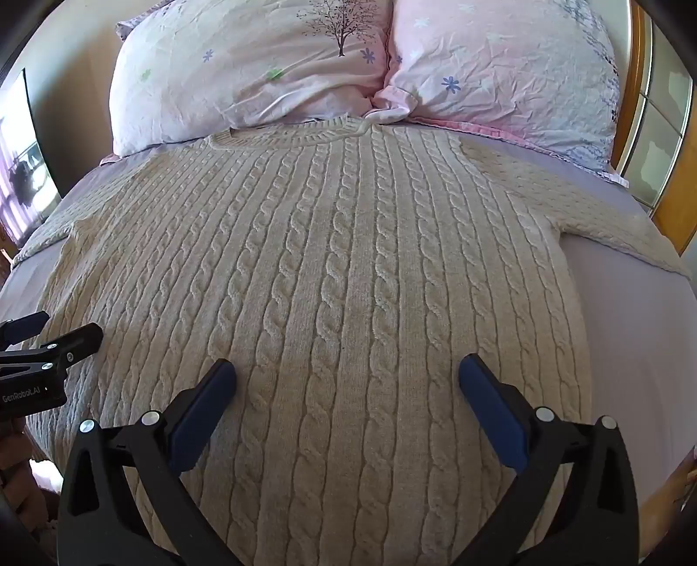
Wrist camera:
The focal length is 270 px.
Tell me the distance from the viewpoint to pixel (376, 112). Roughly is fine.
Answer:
11 inches
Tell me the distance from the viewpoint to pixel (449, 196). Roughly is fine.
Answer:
8 inches
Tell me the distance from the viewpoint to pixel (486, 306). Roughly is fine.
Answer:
5 inches
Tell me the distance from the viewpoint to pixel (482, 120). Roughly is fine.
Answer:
11 inches
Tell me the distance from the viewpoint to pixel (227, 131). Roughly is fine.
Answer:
11 inches
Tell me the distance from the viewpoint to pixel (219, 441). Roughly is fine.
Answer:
4 inches
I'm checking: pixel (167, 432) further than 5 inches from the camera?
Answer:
no
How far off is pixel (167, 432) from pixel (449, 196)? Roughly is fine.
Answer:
9 inches
